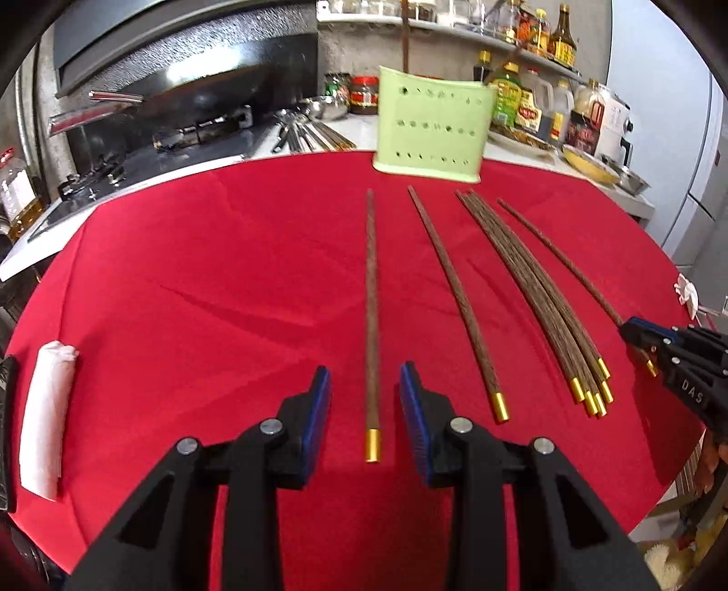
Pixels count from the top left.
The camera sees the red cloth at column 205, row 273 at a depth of 192 millimeters.
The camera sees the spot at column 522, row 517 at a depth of 52 millimeters.
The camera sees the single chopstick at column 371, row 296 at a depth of 180 millimeters.
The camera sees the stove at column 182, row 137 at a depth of 427 millimeters.
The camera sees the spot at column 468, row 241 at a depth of 227 millimeters.
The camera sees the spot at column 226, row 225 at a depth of 236 millimeters.
